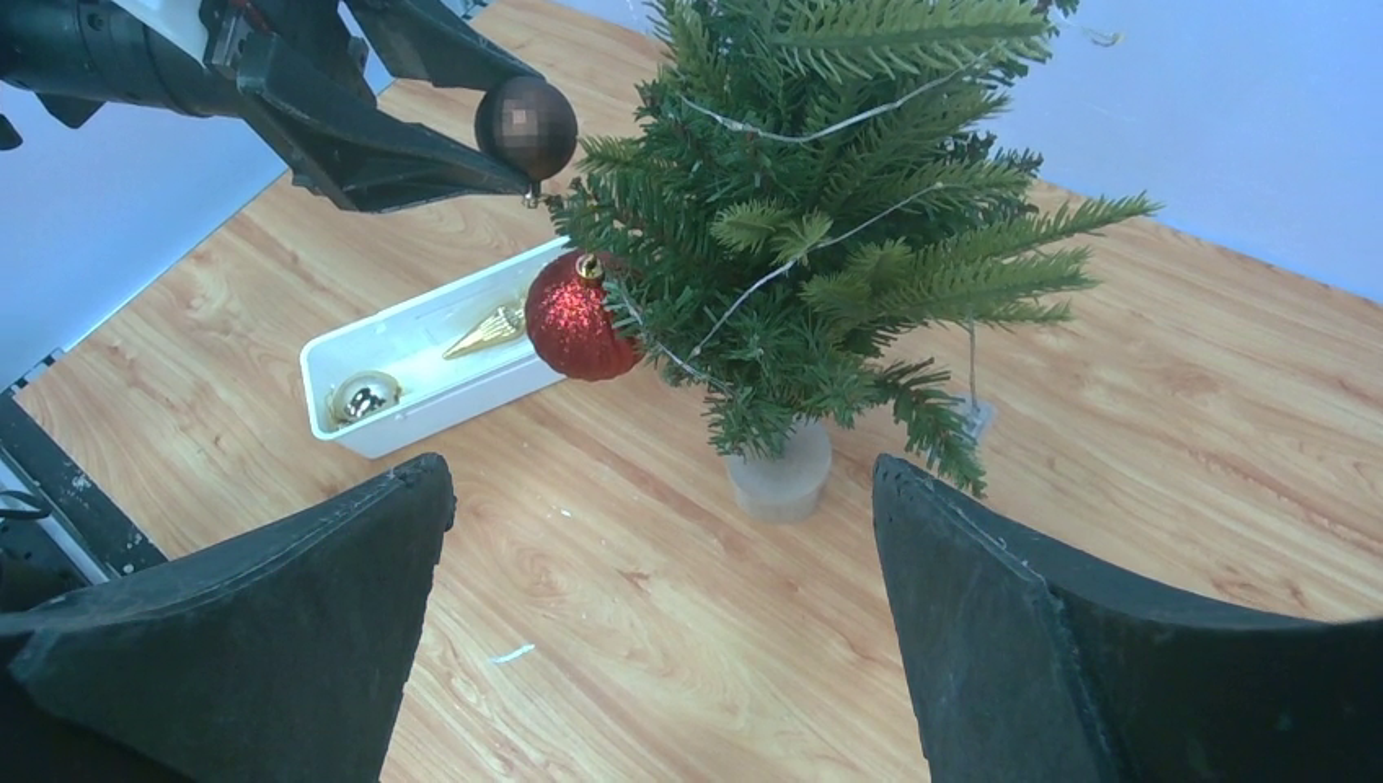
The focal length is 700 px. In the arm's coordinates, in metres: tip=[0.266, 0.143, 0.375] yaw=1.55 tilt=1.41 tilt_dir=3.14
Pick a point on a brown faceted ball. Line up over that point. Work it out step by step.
Brown faceted ball: at (525, 118)
Going straight down, the gripper lands at: (730, 694)
Gap right in the image ≈ -0.072 m
Gap up in the image ≈ 0.202 m
Image right, in the arm's axes = (cos(yaw), sin(yaw)) = (cos(1.55), sin(1.55)) = (0.021, 1.000)
Image up, in the arm's axes = (-sin(yaw), cos(yaw)) = (-1.000, 0.021)
Move = gap right × image right + gap up × image up = -0.072 × (0.021, 1.000) + 0.202 × (-1.000, 0.021) = (-0.204, -0.068) m
New position = tip + move = (0.266, 0.143) + (-0.204, -0.068) = (0.062, 0.075) m
Length of the move = √((-0.204)² + (-0.068)²) = 0.215 m
Already lined up (within 0.02 m)? 0.215 ≥ 0.02, so no
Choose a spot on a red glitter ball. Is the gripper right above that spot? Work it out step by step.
Red glitter ball: at (578, 343)
Going straight down, the gripper lands at: (730, 694)
Gap right in the image ≈ -0.048 m
Gap up in the image ≈ 0.102 m
Image right, in the arm's axes = (cos(yaw), sin(yaw)) = (cos(1.55), sin(1.55)) = (0.021, 1.000)
Image up, in the arm's axes = (-sin(yaw), cos(yaw)) = (-1.000, 0.021)
Move = gap right × image right + gap up × image up = -0.048 × (0.021, 1.000) + 0.102 × (-1.000, 0.021) = (-0.103, -0.046) m
New position = tip + move = (0.266, 0.143) + (-0.103, -0.046) = (0.163, 0.097) m
Length of the move = √((-0.103)² + (-0.046)²) = 0.113 m
Lined up (within 0.02 m)? 0.113 ≥ 0.02, so no
